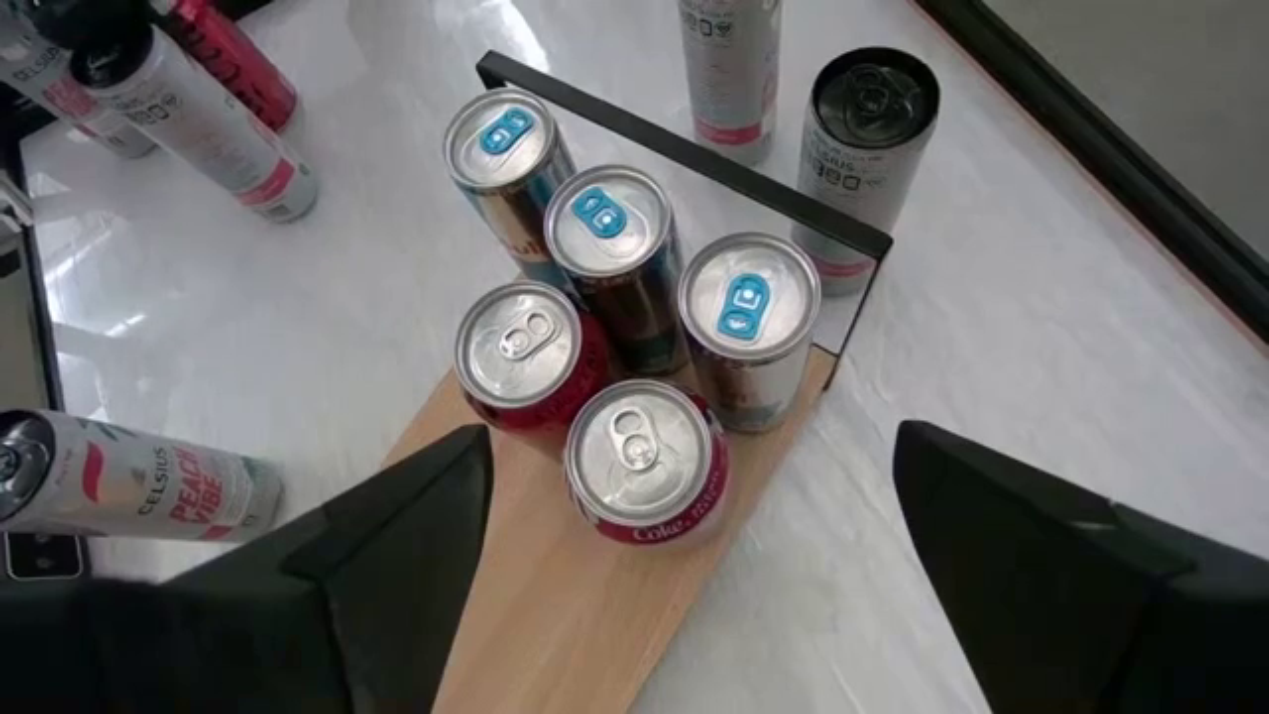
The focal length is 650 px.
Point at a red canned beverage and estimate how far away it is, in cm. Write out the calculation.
Location: (530, 346)
Edges: (466, 317), (585, 400)
Span in the image = √((585 − 466)² + (400 − 317)²) = 145 px
Physical span ≈ 6.1 cm
Depth = focal length × physical span ÷ span in the image = 650 × 6.1 ÷ 145 = 27.3 cm
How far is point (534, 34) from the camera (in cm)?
54.0
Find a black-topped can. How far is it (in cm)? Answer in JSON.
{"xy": [875, 92], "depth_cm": 28.6}
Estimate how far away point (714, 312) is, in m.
0.240
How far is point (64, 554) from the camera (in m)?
0.434
